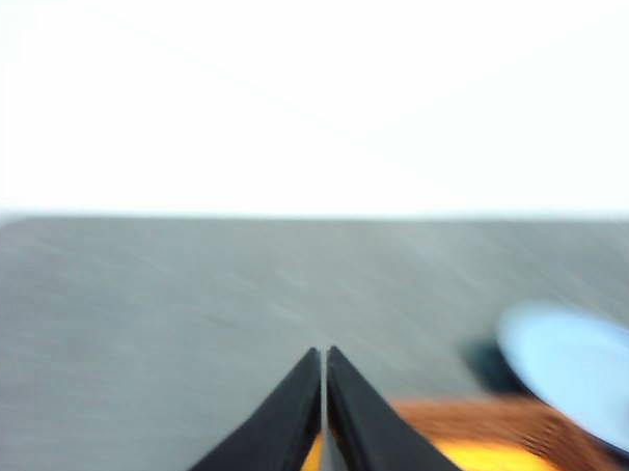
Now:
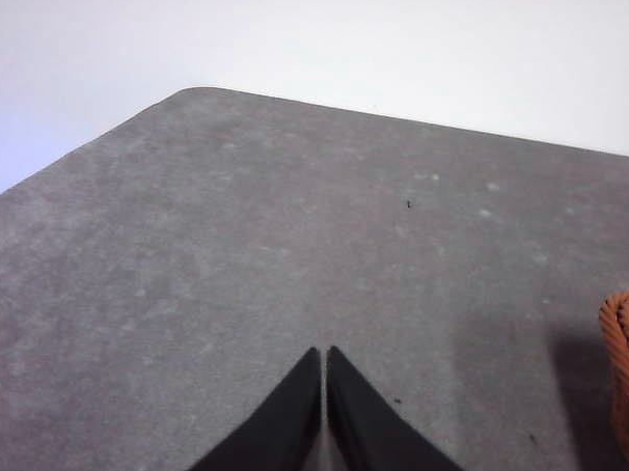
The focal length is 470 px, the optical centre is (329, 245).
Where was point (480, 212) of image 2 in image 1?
[278, 310]
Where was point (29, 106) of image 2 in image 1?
out of view
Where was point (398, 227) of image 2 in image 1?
[206, 350]
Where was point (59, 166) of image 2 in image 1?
out of view
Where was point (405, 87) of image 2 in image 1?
[206, 187]
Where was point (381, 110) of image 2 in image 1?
[189, 208]
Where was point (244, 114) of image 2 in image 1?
[47, 243]
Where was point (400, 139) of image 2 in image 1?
[208, 239]
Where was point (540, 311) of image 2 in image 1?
hidden
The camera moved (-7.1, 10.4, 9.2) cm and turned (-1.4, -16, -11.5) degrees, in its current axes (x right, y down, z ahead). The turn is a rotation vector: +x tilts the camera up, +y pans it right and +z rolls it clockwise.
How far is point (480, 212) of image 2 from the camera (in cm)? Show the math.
Match in image 1: (278, 310)
Lens distortion: small
Corrected for the turn = (278, 310) rotated by (1.4, 16, 11.5) degrees = (398, 300)
Disparity in y = 300 - 212 = 88 px
Pixels from centre = 300 - 245 = 55 px
Depth = (focal length * move down - pixels from centre * move ahead) / disparity = (470 * 10.4 - 55 * 9.2) / 88 = (4888 - 506) / 88 = 4382 / 88 = 49.8 cm
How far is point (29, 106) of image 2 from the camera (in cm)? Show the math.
Match in image 1: out of view, so can't triangulate
Depth by eye ≈ 79.2 cm
